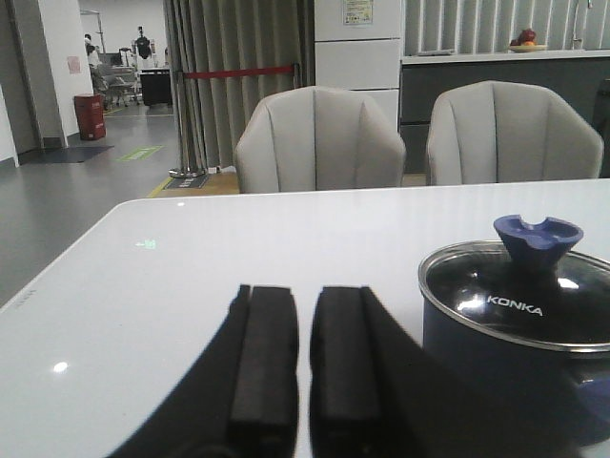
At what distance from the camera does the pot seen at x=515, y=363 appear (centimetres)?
around 31.0 centimetres
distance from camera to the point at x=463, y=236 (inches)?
around 27.5 inches
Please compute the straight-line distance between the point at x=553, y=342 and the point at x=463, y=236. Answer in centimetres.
around 41.1 centimetres
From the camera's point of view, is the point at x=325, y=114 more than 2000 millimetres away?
nope
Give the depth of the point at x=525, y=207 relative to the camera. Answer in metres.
around 0.815 metres
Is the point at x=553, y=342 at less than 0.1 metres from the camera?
nope
